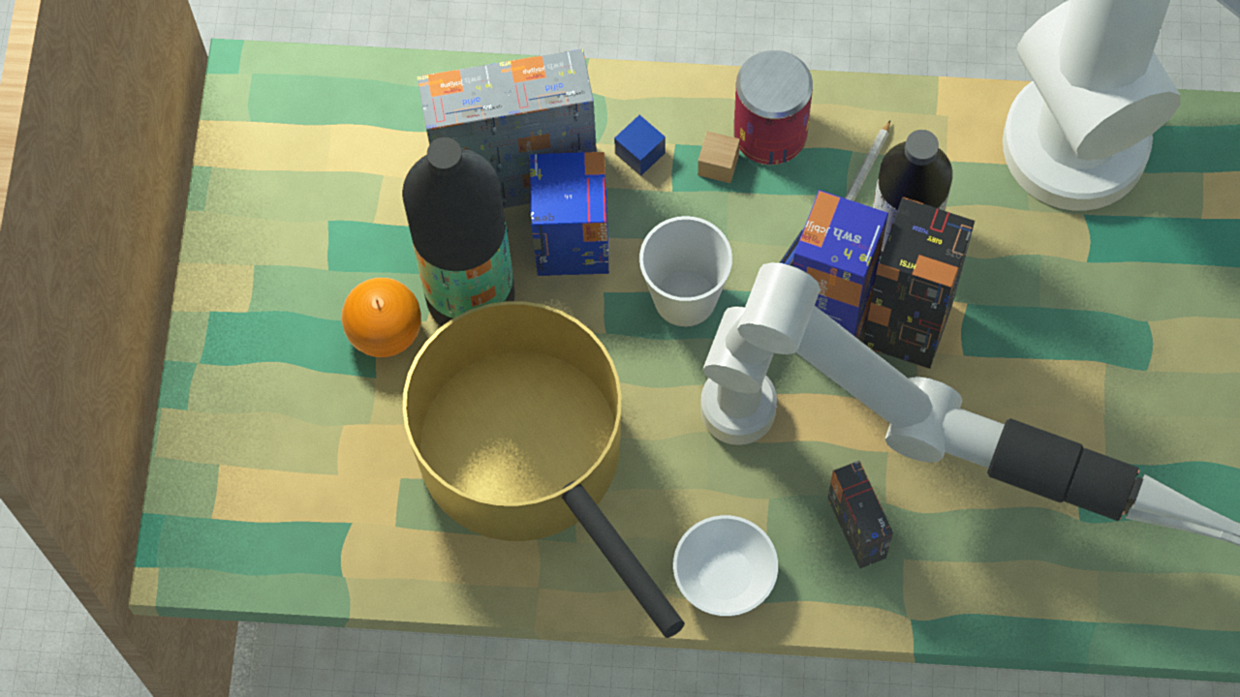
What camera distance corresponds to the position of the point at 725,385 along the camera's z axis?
229.8 centimetres

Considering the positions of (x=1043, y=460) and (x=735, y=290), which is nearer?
(x=1043, y=460)

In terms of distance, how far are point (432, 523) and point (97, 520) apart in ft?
1.026

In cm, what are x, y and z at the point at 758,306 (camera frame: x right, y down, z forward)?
(11.7, -3.6, 214.8)

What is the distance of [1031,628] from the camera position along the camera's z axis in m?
2.348

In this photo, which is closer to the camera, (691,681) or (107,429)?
(107,429)

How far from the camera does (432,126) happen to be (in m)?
2.333

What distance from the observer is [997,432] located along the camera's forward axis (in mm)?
2283

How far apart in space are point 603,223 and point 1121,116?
48.9cm

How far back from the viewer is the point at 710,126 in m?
2.547

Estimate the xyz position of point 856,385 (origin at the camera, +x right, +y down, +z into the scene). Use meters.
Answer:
(0.208, 0.033, 2.229)

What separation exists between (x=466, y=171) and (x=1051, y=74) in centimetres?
56.5

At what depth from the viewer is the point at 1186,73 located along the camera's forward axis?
3.257 m

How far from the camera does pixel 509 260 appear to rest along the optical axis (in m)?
2.396

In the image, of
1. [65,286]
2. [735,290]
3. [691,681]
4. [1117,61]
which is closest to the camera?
[65,286]

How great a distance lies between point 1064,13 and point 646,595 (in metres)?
0.671

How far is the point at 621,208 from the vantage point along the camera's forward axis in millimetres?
2515
